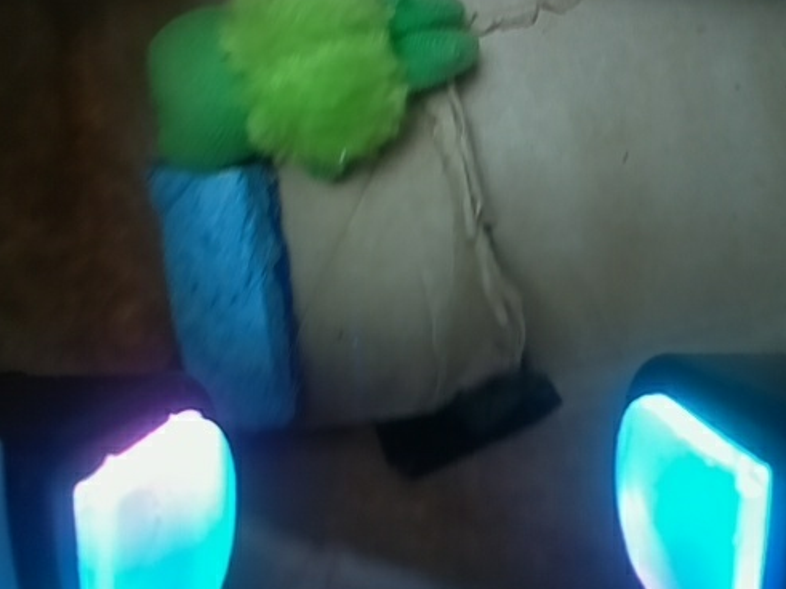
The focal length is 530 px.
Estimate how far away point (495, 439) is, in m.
0.154
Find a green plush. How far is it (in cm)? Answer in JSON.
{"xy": [309, 71], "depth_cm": 11.6}
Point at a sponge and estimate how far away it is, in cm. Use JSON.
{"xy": [226, 295], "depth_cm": 14.7}
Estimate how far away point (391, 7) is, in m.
0.126
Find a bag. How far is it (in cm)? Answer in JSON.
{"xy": [677, 200], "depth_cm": 14.2}
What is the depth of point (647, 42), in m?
0.142
